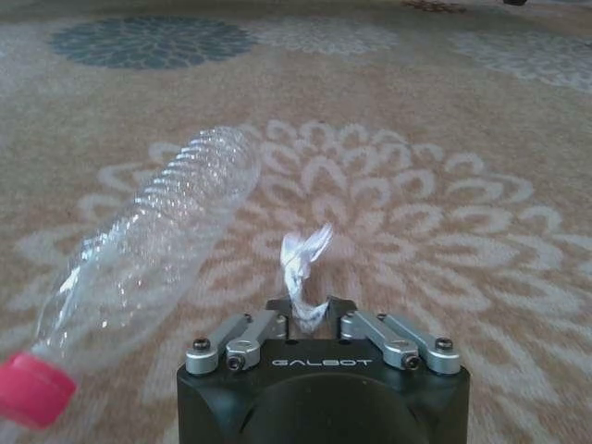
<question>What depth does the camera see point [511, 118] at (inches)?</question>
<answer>Depth: 18.6 inches.</answer>
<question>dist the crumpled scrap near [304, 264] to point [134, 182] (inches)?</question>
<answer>Just about 7.0 inches.</answer>
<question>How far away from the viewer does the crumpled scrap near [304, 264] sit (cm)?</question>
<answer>I'd say 24.9 centimetres.</answer>
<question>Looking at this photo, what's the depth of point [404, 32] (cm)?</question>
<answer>About 81.0 centimetres.</answer>
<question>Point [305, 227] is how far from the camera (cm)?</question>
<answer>It's 28.8 centimetres away.</answer>
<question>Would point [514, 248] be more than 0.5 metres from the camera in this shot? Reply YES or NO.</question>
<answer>NO</answer>
